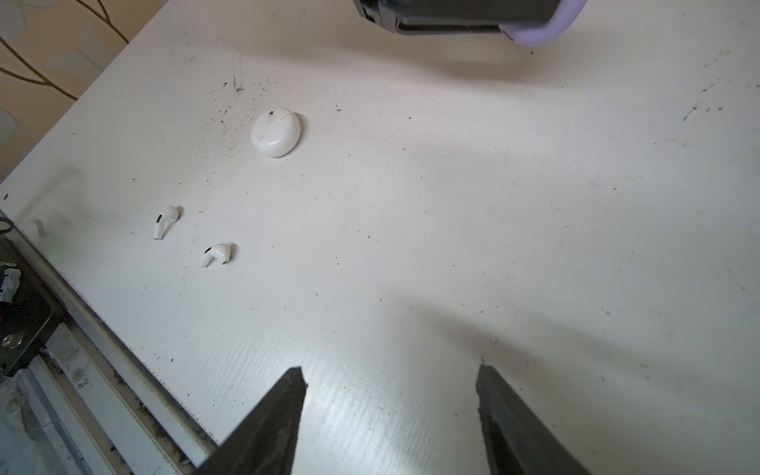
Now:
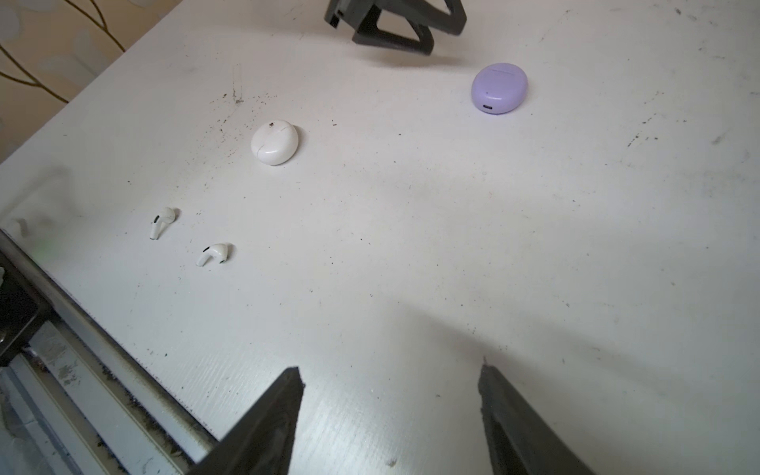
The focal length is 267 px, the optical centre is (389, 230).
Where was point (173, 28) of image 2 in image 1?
[173, 15]
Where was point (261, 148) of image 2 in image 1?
[262, 139]
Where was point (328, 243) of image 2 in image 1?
[334, 241]
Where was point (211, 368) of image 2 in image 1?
[216, 375]
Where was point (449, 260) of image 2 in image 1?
[467, 260]
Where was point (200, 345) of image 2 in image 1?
[205, 350]
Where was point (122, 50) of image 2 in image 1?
[126, 41]
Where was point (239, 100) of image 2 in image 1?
[239, 88]
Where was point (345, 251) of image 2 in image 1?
[351, 250]
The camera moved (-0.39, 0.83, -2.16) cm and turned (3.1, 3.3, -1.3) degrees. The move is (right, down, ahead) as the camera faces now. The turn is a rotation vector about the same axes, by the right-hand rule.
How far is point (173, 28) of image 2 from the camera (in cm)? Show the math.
Match in image 1: (173, 15)
Lens distortion: small, but non-square pixels can throw off triangulation
Depth ≈ 48.1 cm
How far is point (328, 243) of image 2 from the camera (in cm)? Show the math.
Match in image 1: (334, 241)
Lens distortion: small
Corrected for the turn = (334, 241) rotated by (-3.1, -3.3, 1.3) degrees = (317, 254)
Disparity in x = 317 - 328 = -11 px
Pixels from centre = 317 - 389 = -72 px
Depth = (focal length * move right - pixels from centre * move ahead) / disparity = (267 * (-0.39) - (-72) * (-2.16)) / (-11) = (-104.13 - 155.52) / (-11) = -259.65 / (-11) = 23.6 cm
